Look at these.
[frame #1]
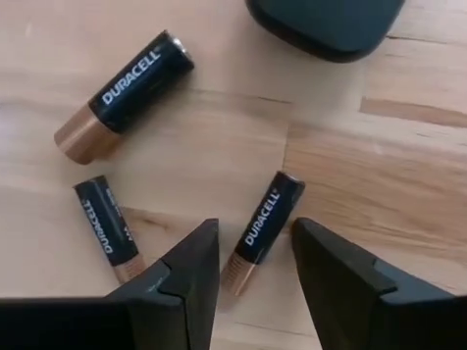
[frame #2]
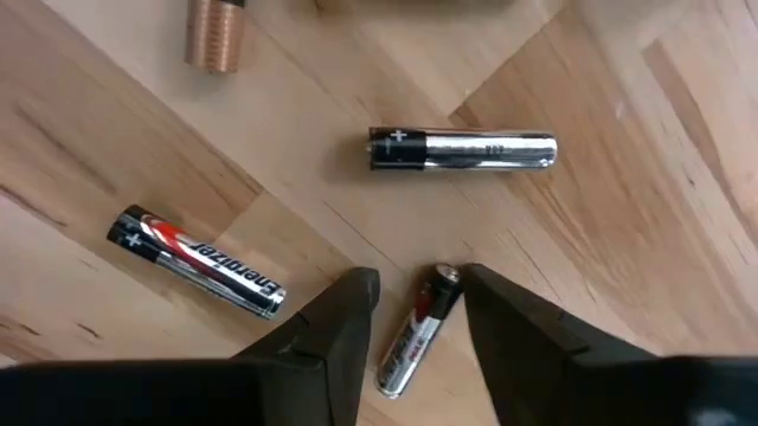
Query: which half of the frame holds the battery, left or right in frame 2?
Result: left
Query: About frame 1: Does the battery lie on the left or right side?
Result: left
